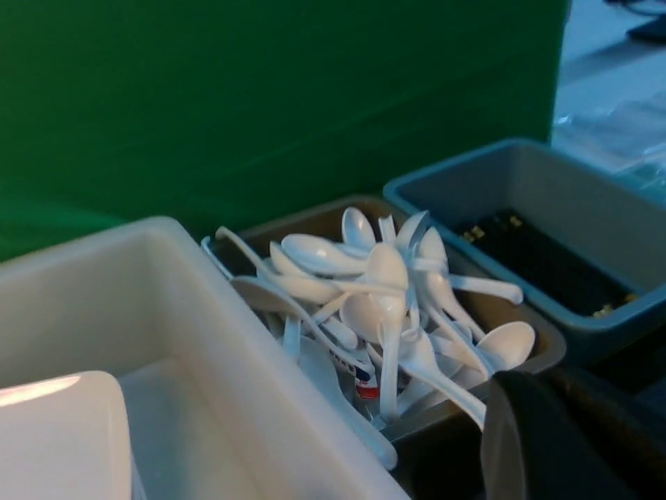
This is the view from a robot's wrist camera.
Taking depth into account, pixel (624,237) and pixel (88,348) are 567mm apart.
Taking depth into account, pixel (411,155) and pixel (119,169) are 346mm apart.
Taking depth into account, pixel (479,351) and pixel (94,390) are 323mm apart.
In this image, pixel (411,155) is behind pixel (94,390) by roughly 232mm.
Of pixel (479,351) and pixel (624,237), the one in front from the camera's view is pixel (479,351).
The camera sees pixel (16,345) at a depth of 524mm.
